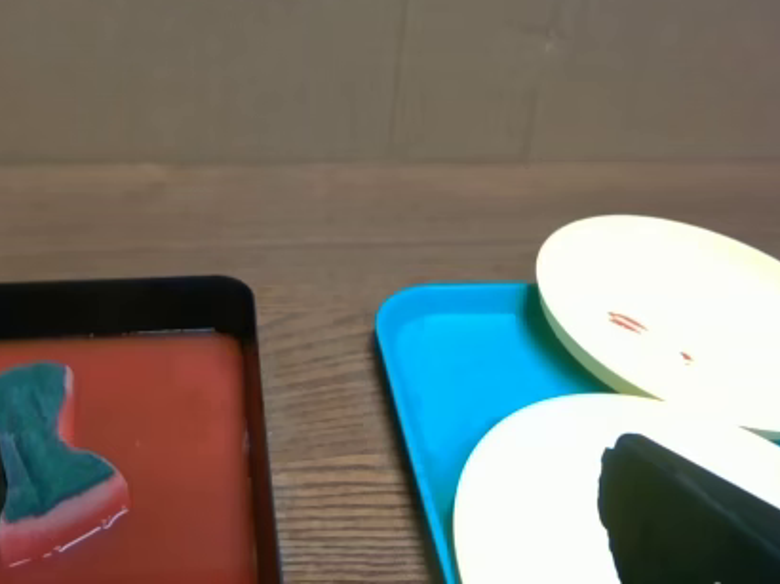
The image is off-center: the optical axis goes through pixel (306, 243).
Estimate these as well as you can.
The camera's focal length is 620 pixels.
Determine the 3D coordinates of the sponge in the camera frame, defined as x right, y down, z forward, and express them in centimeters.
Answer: [-9.6, 10.0, 25.0]
